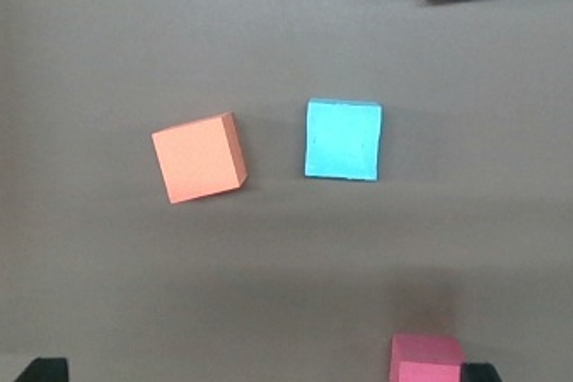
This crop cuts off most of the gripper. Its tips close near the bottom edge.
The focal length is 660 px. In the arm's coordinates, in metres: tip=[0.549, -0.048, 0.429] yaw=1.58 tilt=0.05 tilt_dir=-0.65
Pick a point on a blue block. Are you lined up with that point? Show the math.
Blue block: pixel (343, 128)
Spot straight below the gripper: (311, 143)
Error right in the image ≈ 0.026 m
Error up in the image ≈ 0.012 m
Image right, in the arm's axes = (cos(yaw), sin(yaw)) = (cos(1.58), sin(1.58)) = (-0.009, 1.000)
Image up, in the arm's axes = (-sin(yaw), cos(yaw)) = (-1.000, -0.009)
Move = error right × image right + error up × image up = 0.026 × (-0.009, 1.000) + 0.012 × (-1.000, -0.009) = (-0.012, 0.026) m
Goal = tip + move = (0.549, -0.048) + (-0.012, 0.026) = (0.537, -0.022) m
Distance to move = √((-0.012)² + 0.026²) = 0.029 m
Lined up (within 0.02 m)? 0.029 ≥ 0.02, so no
